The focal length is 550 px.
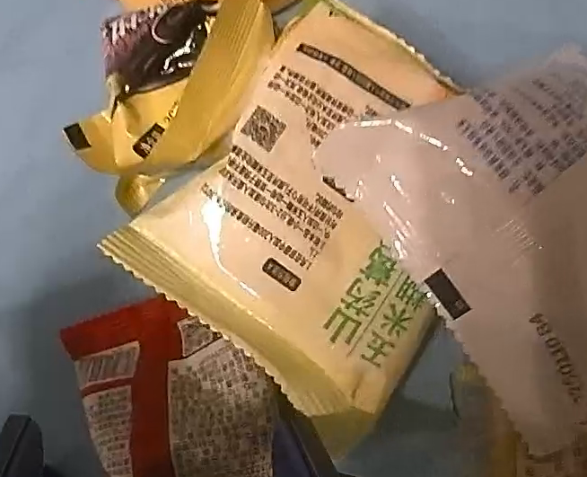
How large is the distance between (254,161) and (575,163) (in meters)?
0.07

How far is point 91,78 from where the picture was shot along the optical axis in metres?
0.20

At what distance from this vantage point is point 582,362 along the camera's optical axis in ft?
0.30

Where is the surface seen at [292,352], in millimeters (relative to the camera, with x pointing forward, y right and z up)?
(117, 0, -24)

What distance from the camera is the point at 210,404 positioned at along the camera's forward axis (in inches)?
5.09

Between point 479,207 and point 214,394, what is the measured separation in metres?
0.08

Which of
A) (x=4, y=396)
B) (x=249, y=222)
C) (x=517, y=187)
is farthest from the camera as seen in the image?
(x=4, y=396)

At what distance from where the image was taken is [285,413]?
0.11 metres

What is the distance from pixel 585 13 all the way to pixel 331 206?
0.12 metres

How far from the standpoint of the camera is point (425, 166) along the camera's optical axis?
9.9 cm

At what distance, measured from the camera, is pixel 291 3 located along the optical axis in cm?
18.1

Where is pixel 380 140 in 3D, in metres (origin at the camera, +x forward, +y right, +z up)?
(0.102, 0.017, 0.018)

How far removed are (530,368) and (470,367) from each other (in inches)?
1.15

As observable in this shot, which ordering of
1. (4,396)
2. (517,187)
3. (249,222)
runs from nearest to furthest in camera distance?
(517,187), (249,222), (4,396)

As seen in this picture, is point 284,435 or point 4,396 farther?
point 4,396

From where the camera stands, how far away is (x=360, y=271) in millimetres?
120

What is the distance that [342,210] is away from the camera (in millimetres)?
121

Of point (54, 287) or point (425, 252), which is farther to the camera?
point (54, 287)

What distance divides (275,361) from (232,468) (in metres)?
0.03

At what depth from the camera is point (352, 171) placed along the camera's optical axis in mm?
107

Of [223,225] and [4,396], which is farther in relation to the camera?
[4,396]

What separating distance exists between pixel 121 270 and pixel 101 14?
12.3cm

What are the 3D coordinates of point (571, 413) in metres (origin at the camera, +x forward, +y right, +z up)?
(0.095, 0.056, -0.032)
